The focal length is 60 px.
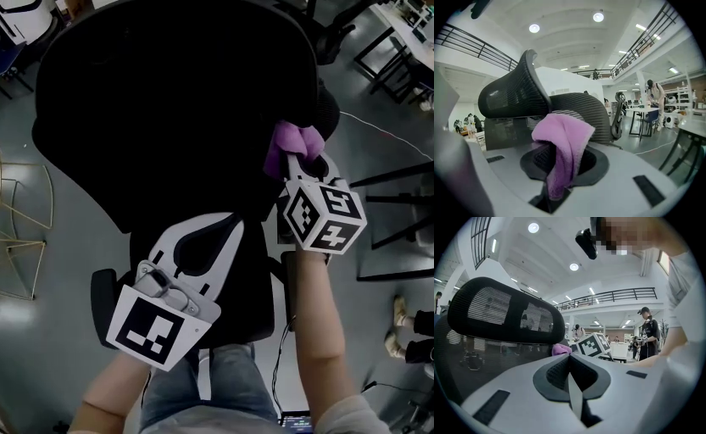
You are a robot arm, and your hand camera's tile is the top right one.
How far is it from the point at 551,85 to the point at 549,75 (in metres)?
0.594

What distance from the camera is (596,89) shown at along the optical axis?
2.921m

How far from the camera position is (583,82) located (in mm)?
2943

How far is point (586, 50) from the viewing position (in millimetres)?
4273

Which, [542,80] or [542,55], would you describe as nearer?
[542,80]

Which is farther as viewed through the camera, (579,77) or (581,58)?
(581,58)

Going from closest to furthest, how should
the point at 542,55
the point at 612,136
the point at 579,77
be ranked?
the point at 612,136 → the point at 579,77 → the point at 542,55

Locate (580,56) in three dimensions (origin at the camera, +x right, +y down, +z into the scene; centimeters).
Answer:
(130.3, -489.9, 505.1)

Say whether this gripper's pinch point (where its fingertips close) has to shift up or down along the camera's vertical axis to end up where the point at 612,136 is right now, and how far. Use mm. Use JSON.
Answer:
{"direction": "down", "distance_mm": 403}

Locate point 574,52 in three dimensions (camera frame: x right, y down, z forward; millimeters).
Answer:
(651, -4933, 4586)

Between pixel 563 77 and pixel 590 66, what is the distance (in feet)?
17.892

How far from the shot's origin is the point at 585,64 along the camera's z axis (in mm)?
6058

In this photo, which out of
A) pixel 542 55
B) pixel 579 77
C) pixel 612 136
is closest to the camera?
pixel 612 136

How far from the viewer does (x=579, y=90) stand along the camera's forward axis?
2951 millimetres

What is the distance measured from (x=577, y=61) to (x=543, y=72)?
443.2 cm

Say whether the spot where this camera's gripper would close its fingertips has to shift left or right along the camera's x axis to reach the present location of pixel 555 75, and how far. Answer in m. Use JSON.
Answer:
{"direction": "left", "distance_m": 0.630}

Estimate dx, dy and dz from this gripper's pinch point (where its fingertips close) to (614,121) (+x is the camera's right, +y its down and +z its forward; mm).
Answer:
(745, 163, 751)

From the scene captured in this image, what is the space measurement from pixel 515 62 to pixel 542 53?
128.44 inches

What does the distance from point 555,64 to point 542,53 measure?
190.1 centimetres

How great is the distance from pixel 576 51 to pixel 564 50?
3.484 ft

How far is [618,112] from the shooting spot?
792mm

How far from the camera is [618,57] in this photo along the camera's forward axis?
13.169 ft

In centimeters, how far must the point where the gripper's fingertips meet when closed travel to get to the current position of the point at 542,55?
692.3

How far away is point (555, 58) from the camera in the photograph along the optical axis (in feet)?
17.220

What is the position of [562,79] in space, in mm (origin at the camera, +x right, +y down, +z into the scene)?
(-227, -1435, 3045)

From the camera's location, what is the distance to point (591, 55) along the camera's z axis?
4.852 metres
